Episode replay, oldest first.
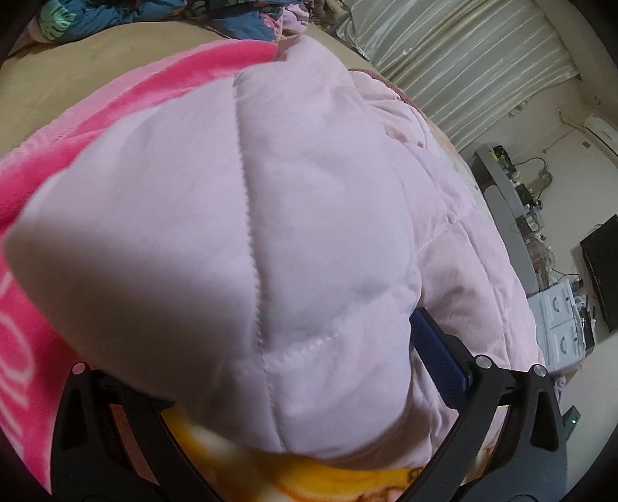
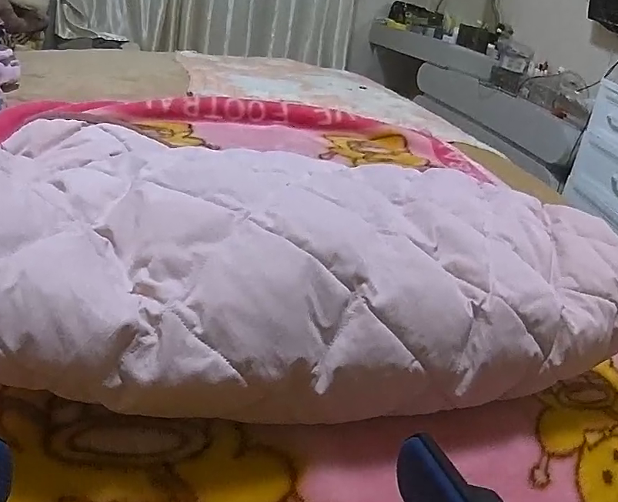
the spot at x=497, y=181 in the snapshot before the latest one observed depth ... 1.7 meters
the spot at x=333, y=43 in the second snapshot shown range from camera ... 2.9 meters
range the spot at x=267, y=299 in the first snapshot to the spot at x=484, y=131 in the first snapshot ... 2.9 meters
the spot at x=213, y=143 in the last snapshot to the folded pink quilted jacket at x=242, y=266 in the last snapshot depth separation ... 0.5 meters
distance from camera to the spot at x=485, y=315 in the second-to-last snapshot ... 0.1 meters
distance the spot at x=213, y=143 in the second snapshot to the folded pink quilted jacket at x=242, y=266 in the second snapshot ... 0.5 meters
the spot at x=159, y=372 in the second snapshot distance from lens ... 0.2 meters
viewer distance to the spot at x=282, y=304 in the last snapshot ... 0.2 meters
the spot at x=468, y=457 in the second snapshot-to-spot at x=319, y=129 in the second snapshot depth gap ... 0.6 meters
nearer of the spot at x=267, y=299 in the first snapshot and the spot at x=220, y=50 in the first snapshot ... The spot at x=267, y=299 in the first snapshot
